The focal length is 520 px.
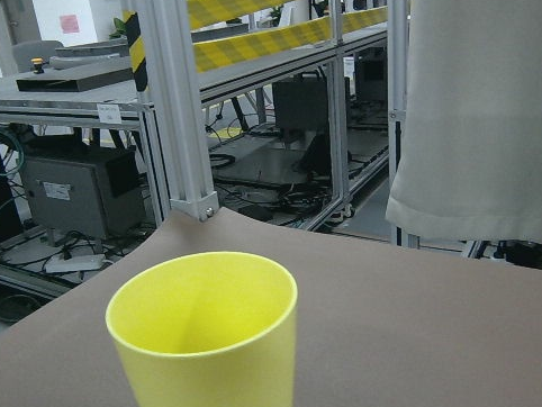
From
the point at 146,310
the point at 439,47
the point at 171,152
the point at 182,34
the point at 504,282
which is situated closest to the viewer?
the point at 146,310

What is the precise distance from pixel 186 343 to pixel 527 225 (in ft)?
2.876

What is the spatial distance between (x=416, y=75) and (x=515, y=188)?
0.273m

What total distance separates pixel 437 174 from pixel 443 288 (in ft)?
2.070

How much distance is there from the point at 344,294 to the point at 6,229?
222.7cm

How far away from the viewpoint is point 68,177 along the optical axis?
1.954 meters

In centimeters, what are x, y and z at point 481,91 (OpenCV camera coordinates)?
(36.4, -19.4, 90.1)

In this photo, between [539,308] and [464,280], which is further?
[464,280]

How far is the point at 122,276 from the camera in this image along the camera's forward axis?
412 mm

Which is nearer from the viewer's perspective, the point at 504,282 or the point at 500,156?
the point at 504,282

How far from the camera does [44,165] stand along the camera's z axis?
2.003 meters

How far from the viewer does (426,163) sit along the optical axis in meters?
0.958

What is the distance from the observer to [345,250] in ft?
1.404

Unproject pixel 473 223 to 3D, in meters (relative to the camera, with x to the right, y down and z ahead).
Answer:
(0.380, 0.037, 0.977)

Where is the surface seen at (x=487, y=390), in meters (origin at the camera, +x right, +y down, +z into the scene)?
(0.114, 0.099, 0.275)

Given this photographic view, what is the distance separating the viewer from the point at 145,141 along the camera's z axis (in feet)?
4.381

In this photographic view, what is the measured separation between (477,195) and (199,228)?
26.11 inches

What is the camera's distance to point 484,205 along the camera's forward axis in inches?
37.91

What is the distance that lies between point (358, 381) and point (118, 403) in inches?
5.27

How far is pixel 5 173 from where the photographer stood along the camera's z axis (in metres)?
2.198

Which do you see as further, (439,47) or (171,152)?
(439,47)

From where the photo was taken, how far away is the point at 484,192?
0.955 metres

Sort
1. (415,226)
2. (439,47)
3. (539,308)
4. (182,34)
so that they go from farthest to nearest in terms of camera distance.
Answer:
(415,226) → (439,47) → (182,34) → (539,308)
